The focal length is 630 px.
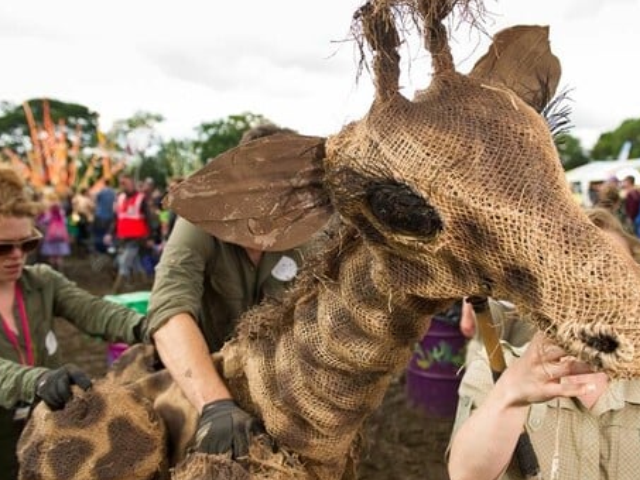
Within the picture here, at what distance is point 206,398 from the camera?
1852mm

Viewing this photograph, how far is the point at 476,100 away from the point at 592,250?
0.39 meters

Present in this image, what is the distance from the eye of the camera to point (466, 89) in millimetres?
1287

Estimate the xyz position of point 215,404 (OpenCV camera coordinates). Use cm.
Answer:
(-30, 47, 180)

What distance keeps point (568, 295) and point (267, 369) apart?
981 mm

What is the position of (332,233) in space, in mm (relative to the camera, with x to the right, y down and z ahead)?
(33, -17, 1622)

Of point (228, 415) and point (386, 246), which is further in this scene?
point (228, 415)

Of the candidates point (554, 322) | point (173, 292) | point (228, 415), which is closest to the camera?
point (554, 322)

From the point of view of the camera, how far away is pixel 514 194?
3.67 ft

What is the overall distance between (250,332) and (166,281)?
0.43m

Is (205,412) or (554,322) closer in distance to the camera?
(554,322)

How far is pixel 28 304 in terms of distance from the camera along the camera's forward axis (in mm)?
2809

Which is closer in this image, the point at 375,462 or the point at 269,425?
the point at 269,425

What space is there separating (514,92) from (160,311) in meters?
1.28

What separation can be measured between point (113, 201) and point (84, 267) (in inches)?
116

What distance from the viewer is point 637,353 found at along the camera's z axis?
0.96 m

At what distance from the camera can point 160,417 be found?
1951mm

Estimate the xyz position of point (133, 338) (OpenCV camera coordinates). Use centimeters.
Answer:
(-80, 42, 274)

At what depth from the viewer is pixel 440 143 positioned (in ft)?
3.94

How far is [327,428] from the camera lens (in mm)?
1668

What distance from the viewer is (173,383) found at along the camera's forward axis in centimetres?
213

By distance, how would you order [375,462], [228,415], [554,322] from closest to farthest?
[554,322], [228,415], [375,462]

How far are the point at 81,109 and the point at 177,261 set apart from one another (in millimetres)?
69803
